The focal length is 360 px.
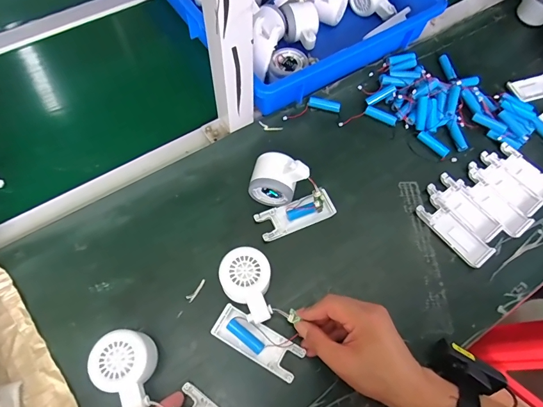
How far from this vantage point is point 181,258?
45.3 centimetres

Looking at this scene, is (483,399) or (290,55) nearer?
(483,399)

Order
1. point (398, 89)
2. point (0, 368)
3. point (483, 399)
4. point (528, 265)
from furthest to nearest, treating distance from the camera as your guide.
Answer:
point (398, 89) > point (528, 265) > point (0, 368) > point (483, 399)

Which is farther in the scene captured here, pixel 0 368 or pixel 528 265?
pixel 528 265

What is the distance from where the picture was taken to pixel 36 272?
1.425 feet

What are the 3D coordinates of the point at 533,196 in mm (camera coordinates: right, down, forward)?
(376, -10, 511)

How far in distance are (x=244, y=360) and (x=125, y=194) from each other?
0.269 m

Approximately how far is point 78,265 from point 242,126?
0.286 metres

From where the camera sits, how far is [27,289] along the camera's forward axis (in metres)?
0.427

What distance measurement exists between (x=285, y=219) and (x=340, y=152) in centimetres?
14.0

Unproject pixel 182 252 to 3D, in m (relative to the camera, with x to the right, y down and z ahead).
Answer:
(-0.114, 0.063, 0.457)

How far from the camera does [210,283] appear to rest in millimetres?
439

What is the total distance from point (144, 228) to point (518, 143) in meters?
0.557

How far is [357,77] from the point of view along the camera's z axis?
588 mm

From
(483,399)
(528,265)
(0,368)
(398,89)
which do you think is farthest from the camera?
(398,89)

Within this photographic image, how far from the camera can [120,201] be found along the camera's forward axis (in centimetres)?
48.3

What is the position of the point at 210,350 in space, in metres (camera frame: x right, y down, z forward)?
(-0.070, 0.169, 0.411)

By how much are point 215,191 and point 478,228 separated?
363mm

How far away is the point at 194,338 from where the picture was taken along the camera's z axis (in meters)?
0.415

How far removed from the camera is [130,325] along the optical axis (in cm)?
41.6

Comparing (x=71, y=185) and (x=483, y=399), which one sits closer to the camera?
(x=483, y=399)

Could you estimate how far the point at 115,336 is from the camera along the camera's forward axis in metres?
0.367

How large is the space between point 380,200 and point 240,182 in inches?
7.86
